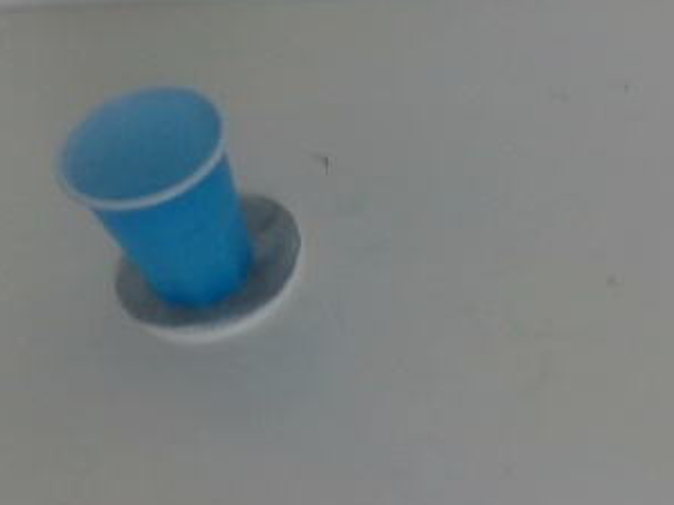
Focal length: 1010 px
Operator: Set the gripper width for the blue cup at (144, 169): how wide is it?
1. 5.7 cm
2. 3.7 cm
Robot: 1
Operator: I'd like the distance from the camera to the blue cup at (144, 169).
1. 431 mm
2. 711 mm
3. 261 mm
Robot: 1
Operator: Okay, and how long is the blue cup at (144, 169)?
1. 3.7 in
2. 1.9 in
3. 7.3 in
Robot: 1
